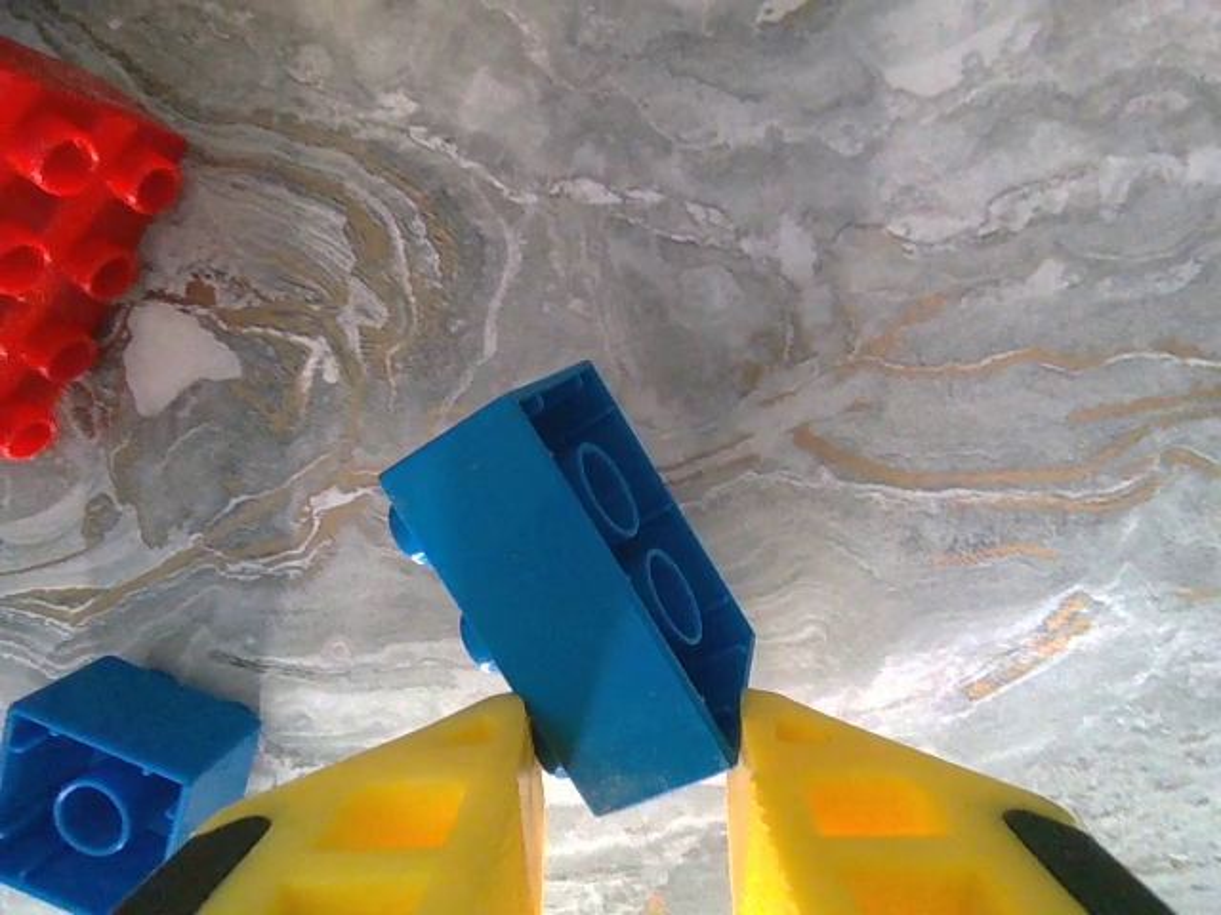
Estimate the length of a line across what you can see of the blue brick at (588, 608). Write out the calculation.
True size ≈ 4.8 cm
Endpoints: (472, 415), (694, 782)
Size in pixels = sqrt((694 - 472)^2 + (782 - 415)^2) = 429 px
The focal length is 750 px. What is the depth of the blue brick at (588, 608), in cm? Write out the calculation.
Distance = focal length * true size / size in pixels = 750 * 4.8 / 429 = 8.4 cm
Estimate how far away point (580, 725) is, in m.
0.086
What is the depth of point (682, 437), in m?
0.118
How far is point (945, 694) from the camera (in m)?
0.118
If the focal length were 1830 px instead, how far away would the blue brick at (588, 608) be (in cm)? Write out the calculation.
Distance = focal length * true size / size in pixels = 1830 * 4.8 / 429 = 20.5 cm
